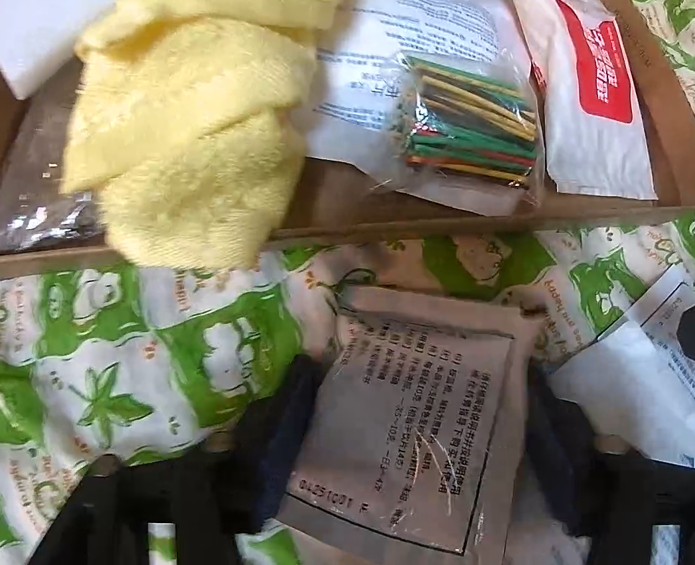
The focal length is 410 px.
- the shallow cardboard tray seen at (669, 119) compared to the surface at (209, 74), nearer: surface at (209, 74)
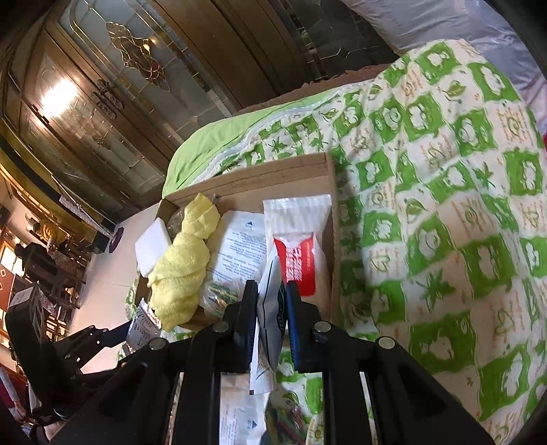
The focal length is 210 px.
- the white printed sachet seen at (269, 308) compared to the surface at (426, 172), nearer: white printed sachet seen at (269, 308)
